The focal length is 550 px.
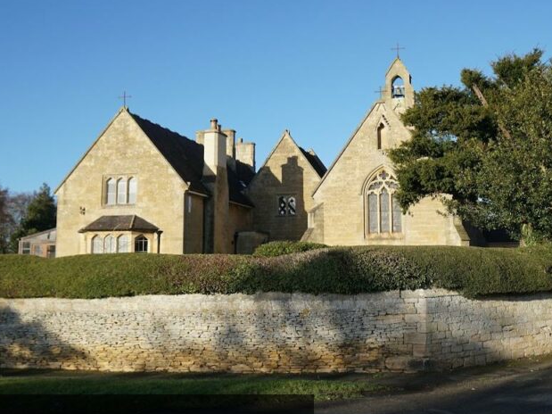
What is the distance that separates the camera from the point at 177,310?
55.0 ft

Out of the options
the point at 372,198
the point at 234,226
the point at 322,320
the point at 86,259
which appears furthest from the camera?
the point at 234,226

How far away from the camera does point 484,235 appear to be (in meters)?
31.1

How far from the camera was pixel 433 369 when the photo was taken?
1487 cm

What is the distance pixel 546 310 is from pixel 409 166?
30.7 feet

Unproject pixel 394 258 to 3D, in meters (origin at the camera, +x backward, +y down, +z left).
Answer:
(-15.42, 1.47, -3.39)

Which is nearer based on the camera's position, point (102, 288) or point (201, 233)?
point (102, 288)

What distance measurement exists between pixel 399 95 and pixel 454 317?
16.6 m

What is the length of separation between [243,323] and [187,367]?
2145 millimetres

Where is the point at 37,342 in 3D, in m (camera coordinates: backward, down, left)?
(-18.50, 4.30, 7.50)

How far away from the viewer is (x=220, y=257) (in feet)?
56.1

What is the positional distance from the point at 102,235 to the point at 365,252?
17719mm

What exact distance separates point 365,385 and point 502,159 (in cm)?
1058

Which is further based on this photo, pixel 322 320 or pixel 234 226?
pixel 234 226

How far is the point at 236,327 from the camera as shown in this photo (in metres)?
16.1

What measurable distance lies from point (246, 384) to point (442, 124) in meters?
16.1

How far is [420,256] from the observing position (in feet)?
51.0

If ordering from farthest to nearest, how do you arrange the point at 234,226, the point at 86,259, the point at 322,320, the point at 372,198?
1. the point at 234,226
2. the point at 372,198
3. the point at 86,259
4. the point at 322,320

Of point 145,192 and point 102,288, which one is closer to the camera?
point 102,288

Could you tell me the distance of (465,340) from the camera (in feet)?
51.0

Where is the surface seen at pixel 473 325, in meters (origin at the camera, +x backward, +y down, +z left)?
(-15.75, 3.52, -5.88)

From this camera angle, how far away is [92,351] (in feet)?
58.3

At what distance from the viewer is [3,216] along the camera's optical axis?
232ft
